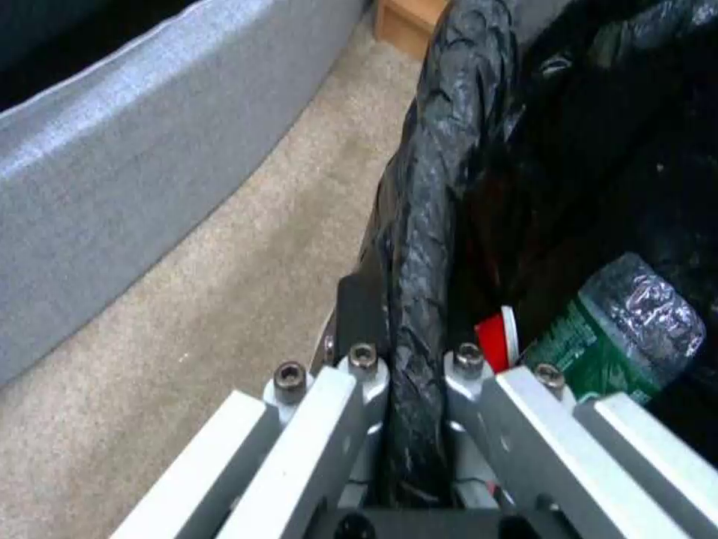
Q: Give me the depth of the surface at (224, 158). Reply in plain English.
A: Close to 46.1 cm.
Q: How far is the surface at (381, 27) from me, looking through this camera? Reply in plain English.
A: It's roughly 68.0 cm from the lens.
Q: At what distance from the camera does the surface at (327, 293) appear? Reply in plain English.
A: It's roughly 47.0 cm from the lens.
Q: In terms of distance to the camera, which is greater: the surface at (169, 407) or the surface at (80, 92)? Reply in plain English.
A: The surface at (169, 407) is further away.
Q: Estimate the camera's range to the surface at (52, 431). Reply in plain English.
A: I'd say 37.0 cm.
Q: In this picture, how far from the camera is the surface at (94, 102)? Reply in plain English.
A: 31.6 cm, roughly.
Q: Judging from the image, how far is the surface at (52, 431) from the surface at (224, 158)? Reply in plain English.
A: That's roughly 28.6 cm.
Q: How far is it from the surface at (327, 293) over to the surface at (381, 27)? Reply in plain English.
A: I'd say 42.6 cm.
